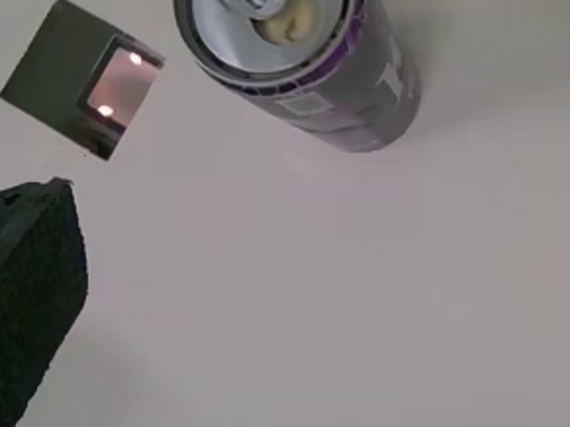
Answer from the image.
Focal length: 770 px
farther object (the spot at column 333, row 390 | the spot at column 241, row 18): spot at column 333, row 390
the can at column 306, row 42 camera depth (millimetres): 220
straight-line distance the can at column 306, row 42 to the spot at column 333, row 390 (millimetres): 193
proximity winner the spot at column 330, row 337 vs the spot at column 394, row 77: spot at column 394, row 77
